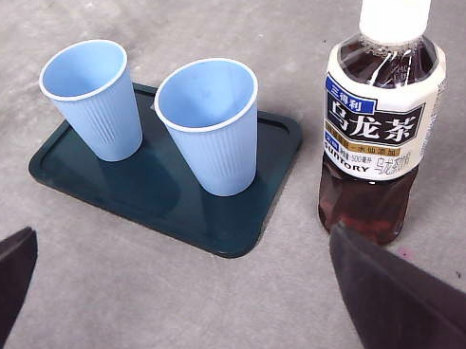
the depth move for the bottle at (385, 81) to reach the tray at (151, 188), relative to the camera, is farther
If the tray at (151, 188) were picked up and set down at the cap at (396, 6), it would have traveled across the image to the right.
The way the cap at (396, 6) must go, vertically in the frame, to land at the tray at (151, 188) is down.
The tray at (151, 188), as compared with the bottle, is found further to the left in the image.
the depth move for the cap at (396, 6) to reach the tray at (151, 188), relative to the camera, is farther
